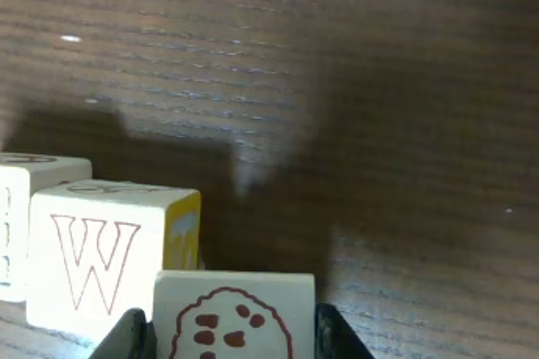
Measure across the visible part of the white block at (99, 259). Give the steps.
True span ~ 3.7 cm
Endpoints: (31, 256), (196, 264)
Span in pixels = sqrt((196 - 31)**2 + (264 - 256)**2) = 165 px
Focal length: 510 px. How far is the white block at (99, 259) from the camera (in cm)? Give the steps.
Distance from the camera = focal length * true span / span in pixels = 510 * 3.7 / 165 = 11.4 cm
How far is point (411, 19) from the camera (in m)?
0.118
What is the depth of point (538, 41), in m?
0.113
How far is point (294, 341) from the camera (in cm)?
8.7
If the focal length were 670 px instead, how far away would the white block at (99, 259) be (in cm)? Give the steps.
Distance from the camera = focal length * true span / span in pixels = 670 * 3.7 / 165 = 15.0 cm
